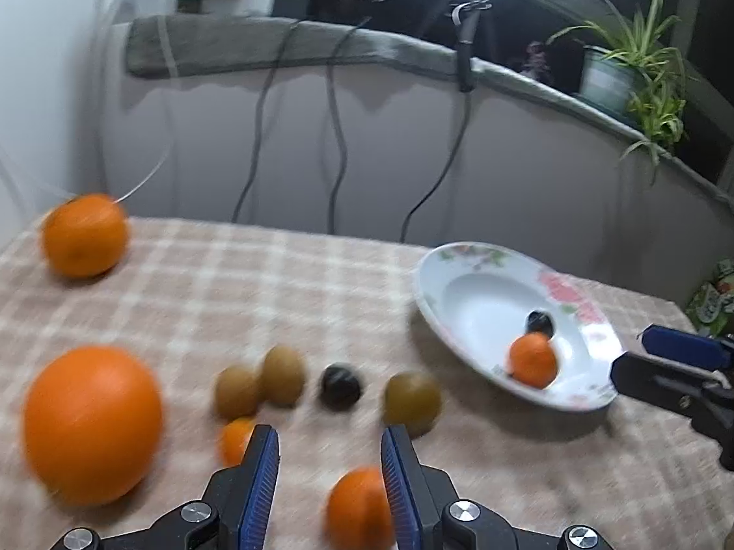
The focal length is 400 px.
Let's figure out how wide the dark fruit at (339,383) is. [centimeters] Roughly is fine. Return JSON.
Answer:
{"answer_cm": 2}
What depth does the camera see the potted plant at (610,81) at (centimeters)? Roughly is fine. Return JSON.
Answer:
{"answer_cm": 43}
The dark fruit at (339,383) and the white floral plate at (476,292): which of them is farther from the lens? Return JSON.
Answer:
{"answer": "white floral plate"}
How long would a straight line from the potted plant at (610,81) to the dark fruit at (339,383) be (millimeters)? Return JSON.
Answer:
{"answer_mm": 657}
